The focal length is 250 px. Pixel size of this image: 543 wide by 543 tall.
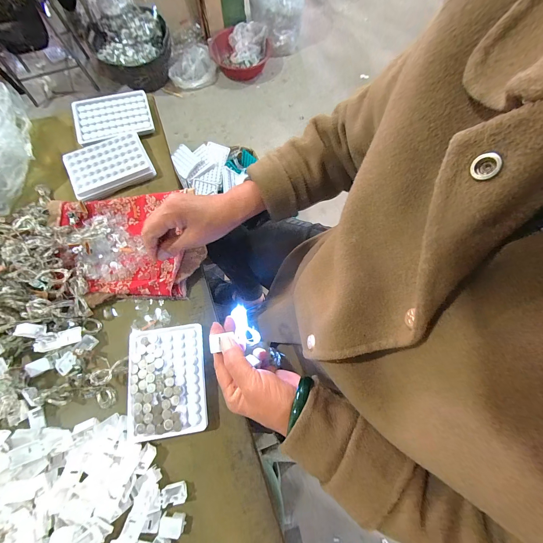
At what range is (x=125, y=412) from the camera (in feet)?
1.040

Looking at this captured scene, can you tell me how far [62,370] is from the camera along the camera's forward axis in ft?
1.070

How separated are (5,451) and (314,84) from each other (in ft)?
6.122

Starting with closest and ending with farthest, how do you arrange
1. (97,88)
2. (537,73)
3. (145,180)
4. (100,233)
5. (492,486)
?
(537,73) < (492,486) < (100,233) < (145,180) < (97,88)

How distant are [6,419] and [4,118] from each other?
42.2 cm

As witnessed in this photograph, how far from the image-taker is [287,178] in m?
0.313

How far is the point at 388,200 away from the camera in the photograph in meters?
0.187

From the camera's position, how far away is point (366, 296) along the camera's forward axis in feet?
0.665

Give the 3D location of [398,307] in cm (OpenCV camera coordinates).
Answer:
(10.1, 2.9, 19.6)

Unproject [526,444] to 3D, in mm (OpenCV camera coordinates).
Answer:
(141, 95, 136)

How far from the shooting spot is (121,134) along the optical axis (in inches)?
16.95

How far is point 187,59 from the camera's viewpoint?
139.5 centimetres

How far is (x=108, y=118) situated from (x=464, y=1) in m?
0.518

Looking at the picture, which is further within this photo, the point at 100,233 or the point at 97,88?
the point at 97,88

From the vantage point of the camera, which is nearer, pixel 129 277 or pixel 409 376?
pixel 409 376

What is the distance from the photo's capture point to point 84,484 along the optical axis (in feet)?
0.882

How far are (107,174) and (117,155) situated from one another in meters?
0.040

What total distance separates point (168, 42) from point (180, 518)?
1.960 metres

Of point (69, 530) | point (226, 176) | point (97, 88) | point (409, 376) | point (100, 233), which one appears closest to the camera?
point (409, 376)

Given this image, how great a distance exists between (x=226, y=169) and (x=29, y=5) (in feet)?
3.611

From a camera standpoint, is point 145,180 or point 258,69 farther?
point 258,69

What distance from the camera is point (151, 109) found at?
1.530ft

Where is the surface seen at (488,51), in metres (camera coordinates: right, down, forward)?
(0.118, -0.120, 0.134)
